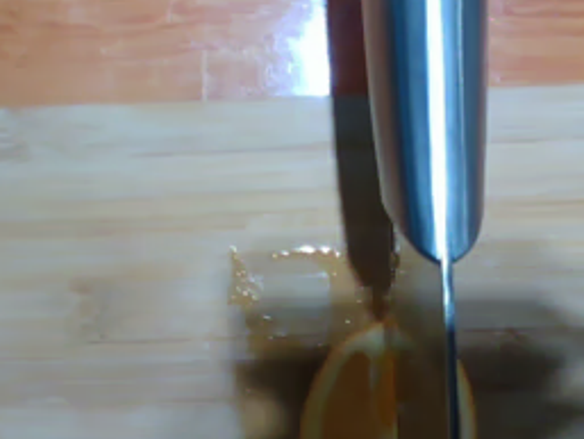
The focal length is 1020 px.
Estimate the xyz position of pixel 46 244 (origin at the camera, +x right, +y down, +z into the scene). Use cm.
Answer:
(-7.6, 0.8, 31.6)

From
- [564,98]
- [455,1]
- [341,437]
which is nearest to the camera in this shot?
[455,1]

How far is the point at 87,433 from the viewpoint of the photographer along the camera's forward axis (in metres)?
0.32

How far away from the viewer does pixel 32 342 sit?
317mm

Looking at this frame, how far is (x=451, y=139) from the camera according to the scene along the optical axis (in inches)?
7.50

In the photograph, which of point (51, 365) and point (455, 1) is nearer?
point (455, 1)

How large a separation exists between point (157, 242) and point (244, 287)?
30 mm

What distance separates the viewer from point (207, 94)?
32.9 centimetres

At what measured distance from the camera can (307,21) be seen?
1.083 ft

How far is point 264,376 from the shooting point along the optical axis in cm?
31.7

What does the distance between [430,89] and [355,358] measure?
122 millimetres

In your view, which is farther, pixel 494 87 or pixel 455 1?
pixel 494 87

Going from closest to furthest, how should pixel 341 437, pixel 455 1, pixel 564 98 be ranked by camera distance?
pixel 455 1, pixel 341 437, pixel 564 98

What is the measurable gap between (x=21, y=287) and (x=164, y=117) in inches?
2.73

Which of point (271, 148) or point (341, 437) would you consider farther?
point (271, 148)

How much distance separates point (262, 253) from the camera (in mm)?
316

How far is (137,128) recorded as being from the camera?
0.32 metres

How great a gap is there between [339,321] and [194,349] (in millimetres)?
46

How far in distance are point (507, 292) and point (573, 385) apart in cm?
3.5

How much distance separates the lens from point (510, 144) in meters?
0.32

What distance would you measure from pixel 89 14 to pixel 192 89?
4.1 cm

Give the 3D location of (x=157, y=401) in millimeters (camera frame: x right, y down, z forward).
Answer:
(-42, 57, 317)

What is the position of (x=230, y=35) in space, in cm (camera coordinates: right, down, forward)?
(-2.0, -5.9, 33.1)
